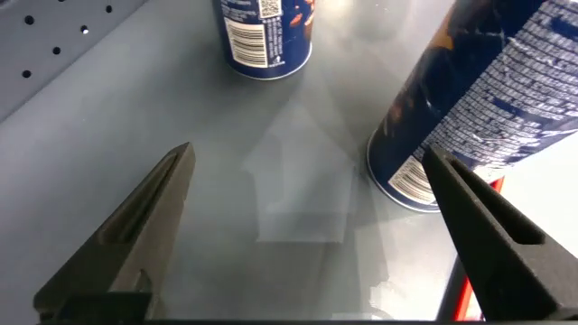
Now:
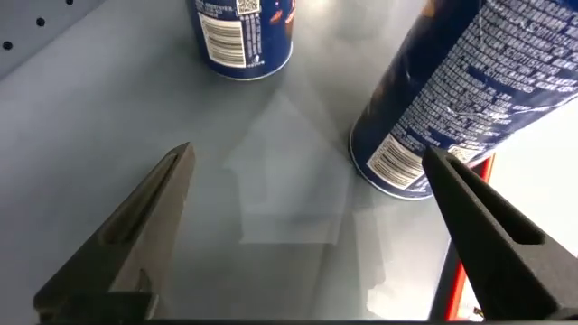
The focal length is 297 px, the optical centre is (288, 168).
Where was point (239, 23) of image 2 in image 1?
[262, 26]
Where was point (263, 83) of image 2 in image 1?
[282, 84]
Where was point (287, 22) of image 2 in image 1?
[307, 24]
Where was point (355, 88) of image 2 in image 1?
[372, 87]
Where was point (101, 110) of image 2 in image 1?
[135, 108]
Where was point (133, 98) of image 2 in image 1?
[164, 97]
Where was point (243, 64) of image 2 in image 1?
[264, 64]
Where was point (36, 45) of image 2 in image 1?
[80, 50]
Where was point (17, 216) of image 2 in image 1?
[64, 201]
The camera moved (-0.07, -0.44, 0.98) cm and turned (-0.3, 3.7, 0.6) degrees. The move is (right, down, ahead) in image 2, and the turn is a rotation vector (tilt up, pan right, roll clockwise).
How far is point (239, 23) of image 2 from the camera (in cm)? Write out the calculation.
Match in image 1: (262, 26)
Lens distortion: small
Corrected for the turn = (262, 26) rotated by (0.3, -3.7, -0.6) degrees = (241, 23)
Disparity in x = 241 - 239 = 2 px, too small to triangulate
Depth by eye ~ 15.3 cm
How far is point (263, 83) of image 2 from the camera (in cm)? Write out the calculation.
Match in image 1: (282, 84)
Lens distortion: small
Corrected for the turn = (282, 84) rotated by (0.3, -3.7, -0.6) degrees = (262, 82)
Disparity in x = 262 - 263 = -1 px, too small to triangulate
Depth by eye ~ 19.3 cm
